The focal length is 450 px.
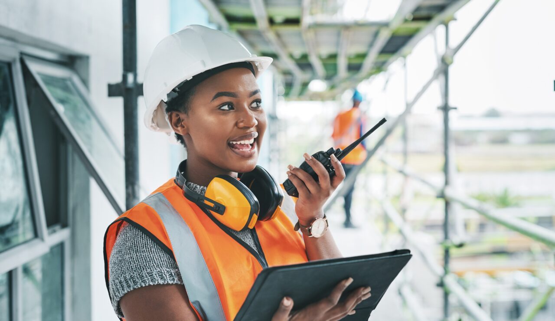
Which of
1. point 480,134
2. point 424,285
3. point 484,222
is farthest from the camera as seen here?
point 480,134

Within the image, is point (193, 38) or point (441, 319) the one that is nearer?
point (193, 38)

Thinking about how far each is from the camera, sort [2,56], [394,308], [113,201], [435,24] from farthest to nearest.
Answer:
[394,308]
[435,24]
[113,201]
[2,56]

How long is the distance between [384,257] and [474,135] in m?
40.8

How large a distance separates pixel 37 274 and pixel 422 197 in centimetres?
3009

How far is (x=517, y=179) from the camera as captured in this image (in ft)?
118

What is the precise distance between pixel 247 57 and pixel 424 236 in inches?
447

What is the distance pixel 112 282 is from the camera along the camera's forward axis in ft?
3.52

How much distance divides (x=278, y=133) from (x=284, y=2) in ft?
24.0

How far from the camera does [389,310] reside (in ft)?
14.5

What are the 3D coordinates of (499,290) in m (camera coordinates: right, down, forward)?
(9.90, 5.80, 20.05)

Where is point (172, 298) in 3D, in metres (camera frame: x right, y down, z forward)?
(-0.24, 0.32, 1.04)

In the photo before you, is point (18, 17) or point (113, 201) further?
point (113, 201)

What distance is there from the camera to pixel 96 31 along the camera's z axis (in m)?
2.17

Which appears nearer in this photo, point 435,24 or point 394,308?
point 435,24

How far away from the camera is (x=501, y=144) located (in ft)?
125

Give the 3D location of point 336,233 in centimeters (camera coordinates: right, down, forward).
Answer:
(84, 104, 641)

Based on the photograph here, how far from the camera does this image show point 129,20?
1.86 meters

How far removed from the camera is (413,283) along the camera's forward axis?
20.1 meters

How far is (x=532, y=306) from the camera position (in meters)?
2.79

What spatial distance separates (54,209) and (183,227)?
4.00 ft

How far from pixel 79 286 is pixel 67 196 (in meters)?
0.44

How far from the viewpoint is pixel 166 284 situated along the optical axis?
1.04 m
